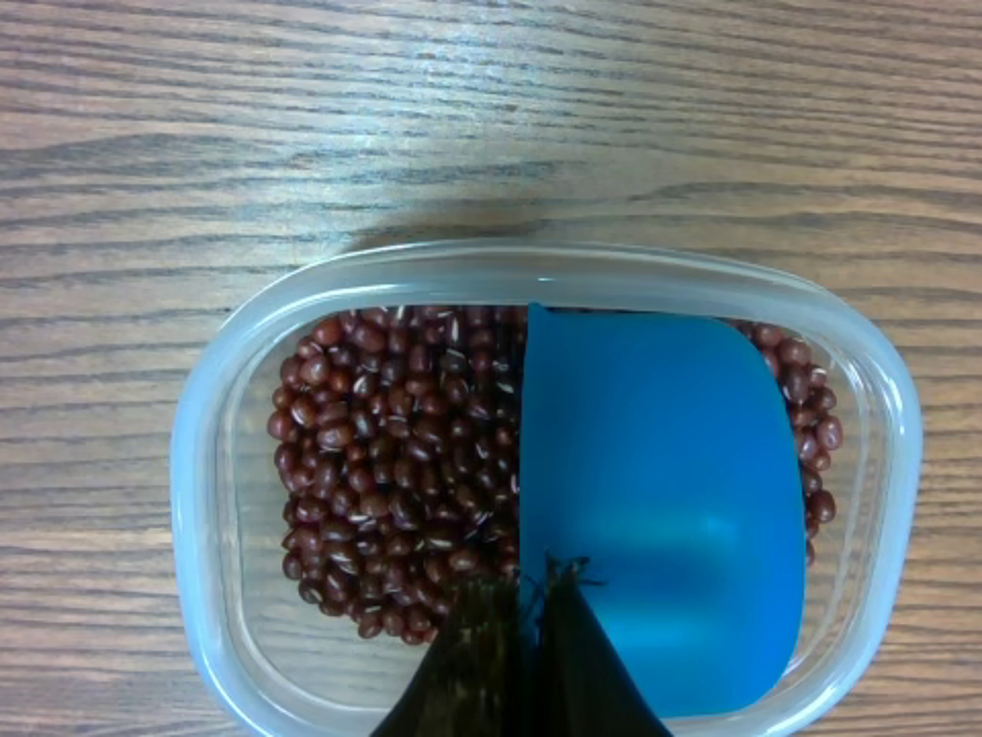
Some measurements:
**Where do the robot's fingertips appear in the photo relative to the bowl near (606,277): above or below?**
Below.

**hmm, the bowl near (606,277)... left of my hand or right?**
Right.

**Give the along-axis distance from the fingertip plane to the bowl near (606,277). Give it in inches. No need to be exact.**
About 2 inches.

